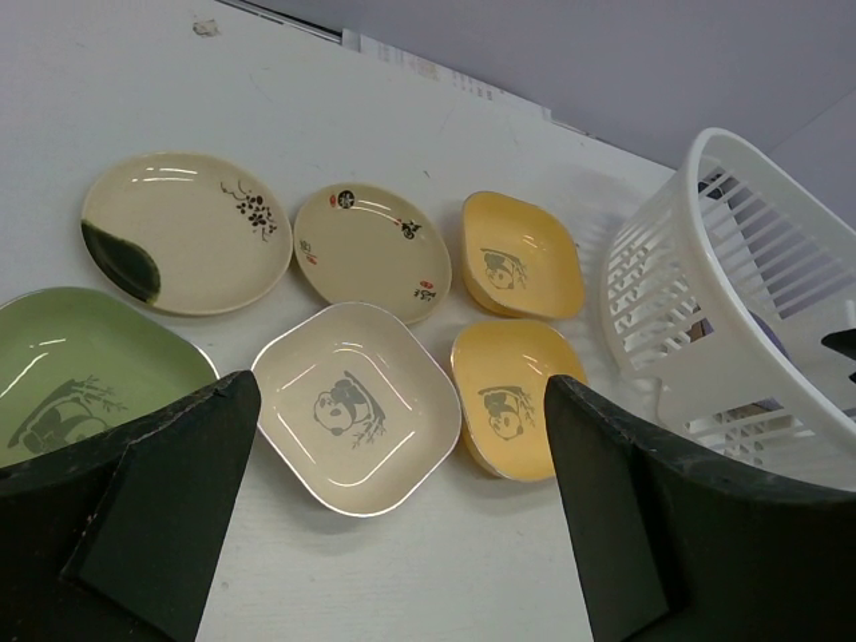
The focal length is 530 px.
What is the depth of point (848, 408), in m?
0.651
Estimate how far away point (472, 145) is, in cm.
63.4
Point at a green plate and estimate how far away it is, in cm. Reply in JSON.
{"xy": [74, 368], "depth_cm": 33.6}
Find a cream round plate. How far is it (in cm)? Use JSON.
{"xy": [175, 228], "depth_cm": 41.1}
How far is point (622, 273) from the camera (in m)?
0.552
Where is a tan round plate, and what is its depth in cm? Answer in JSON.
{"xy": [368, 246], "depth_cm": 48.7}
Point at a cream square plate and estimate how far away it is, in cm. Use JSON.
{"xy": [355, 408], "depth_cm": 41.0}
